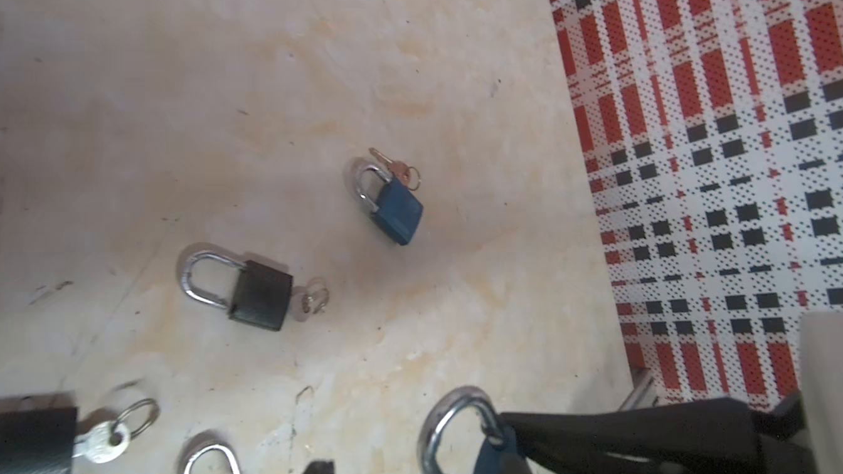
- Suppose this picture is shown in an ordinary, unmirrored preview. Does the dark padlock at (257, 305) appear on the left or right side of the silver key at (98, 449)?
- right
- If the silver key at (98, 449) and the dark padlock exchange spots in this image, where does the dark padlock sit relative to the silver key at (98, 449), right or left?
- left
